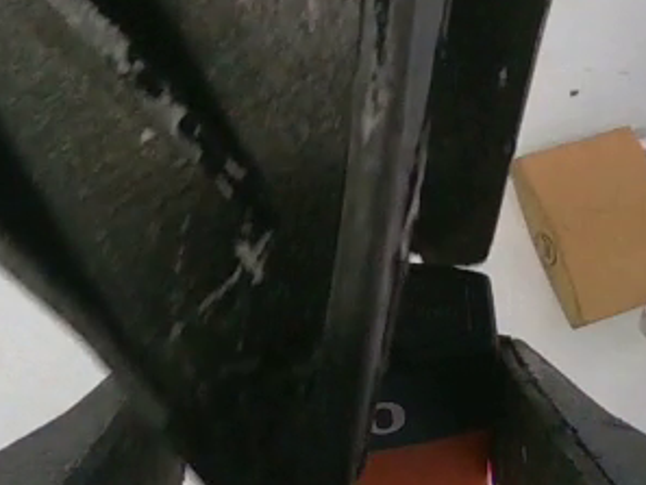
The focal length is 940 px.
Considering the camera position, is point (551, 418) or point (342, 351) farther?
point (551, 418)

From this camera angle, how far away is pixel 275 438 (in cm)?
8.7

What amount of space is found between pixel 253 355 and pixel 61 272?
0.72 inches

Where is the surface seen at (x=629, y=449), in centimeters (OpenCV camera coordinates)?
(3.2, 2.2, 9.7)

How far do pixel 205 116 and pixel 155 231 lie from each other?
11 millimetres

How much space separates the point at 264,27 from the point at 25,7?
1.8cm

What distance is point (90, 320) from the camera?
0.278ft

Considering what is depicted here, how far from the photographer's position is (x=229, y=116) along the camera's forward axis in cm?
7.6

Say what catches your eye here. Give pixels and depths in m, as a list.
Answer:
- brass padlock (601,229): 0.341 m

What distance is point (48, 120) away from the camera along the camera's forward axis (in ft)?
0.251

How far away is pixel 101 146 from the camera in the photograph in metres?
0.077

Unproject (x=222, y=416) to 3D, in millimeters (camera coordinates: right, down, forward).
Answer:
(-9, 16, 87)

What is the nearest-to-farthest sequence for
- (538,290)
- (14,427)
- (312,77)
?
(312,77), (14,427), (538,290)

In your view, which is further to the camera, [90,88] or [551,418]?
[551,418]

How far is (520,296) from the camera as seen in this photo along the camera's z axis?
13.64 inches

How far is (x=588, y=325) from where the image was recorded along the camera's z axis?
0.347 metres

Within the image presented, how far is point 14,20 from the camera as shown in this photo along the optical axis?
7.3 cm
